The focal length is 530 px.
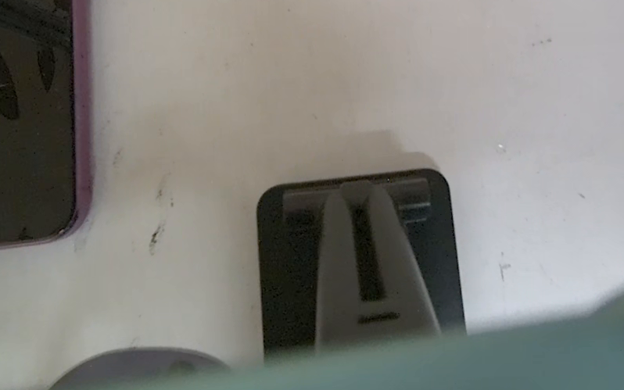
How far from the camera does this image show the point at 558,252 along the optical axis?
0.637 ft

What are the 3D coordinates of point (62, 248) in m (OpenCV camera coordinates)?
(-0.083, 0.015, 0.206)

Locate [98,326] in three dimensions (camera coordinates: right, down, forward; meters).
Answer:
(-0.070, 0.039, 0.205)

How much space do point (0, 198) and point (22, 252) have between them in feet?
0.063

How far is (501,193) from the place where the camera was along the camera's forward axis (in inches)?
7.69

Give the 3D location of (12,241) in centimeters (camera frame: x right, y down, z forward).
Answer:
(-9.7, 1.2, 20.1)

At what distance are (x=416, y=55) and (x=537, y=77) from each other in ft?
0.164

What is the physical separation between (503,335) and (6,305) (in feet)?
0.615

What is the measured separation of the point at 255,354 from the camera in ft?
0.657

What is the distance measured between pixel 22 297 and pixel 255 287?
0.253 ft

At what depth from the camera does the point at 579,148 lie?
0.193 metres

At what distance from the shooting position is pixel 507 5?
0.637 ft

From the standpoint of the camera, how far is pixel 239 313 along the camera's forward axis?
202 mm

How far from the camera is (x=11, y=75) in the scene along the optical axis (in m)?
0.199

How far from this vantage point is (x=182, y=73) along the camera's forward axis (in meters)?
0.202

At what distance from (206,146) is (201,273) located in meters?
0.042

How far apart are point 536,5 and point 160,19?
14.8 cm

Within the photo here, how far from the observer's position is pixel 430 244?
0.620 feet
